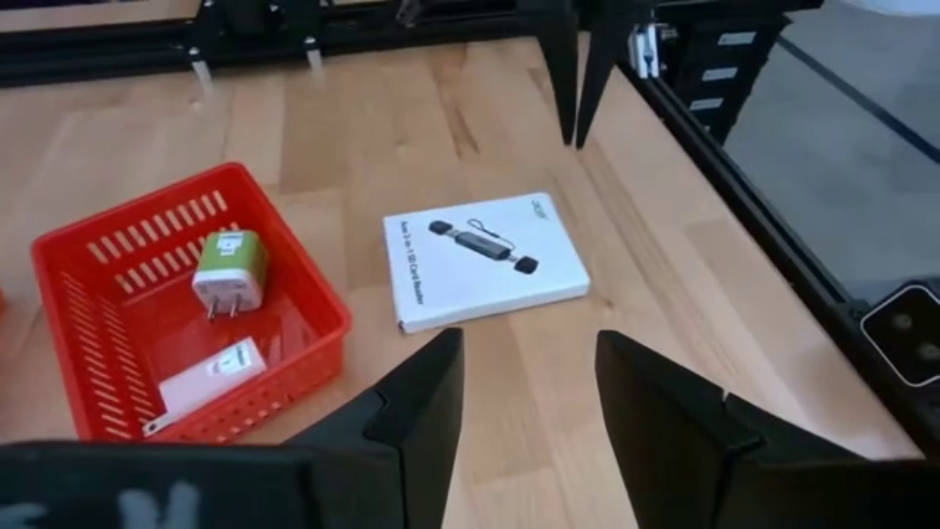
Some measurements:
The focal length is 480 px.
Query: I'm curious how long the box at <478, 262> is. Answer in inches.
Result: 4.6 inches
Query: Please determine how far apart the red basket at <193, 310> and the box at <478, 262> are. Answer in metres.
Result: 0.177 metres
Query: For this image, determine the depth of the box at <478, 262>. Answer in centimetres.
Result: 29.9 centimetres
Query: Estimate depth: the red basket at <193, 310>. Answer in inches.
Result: 11.4 inches
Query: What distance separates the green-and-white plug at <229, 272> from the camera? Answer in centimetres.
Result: 26.7 centimetres
